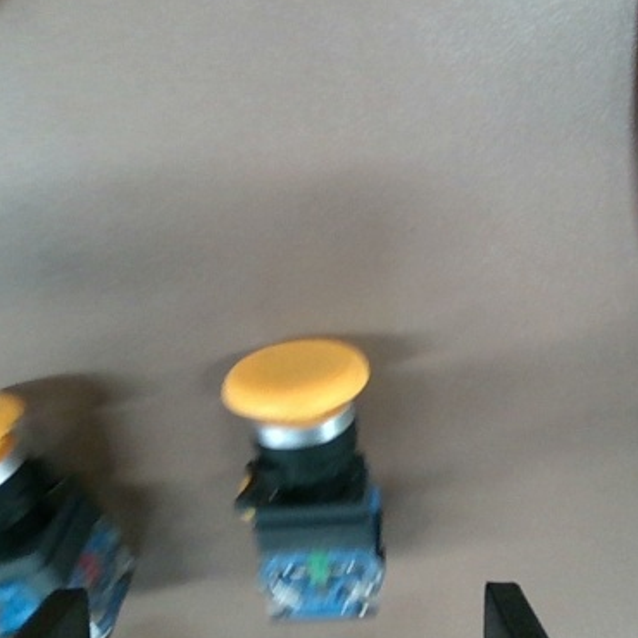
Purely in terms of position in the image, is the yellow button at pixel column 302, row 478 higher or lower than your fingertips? higher
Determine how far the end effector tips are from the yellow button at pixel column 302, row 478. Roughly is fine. 0.03 meters
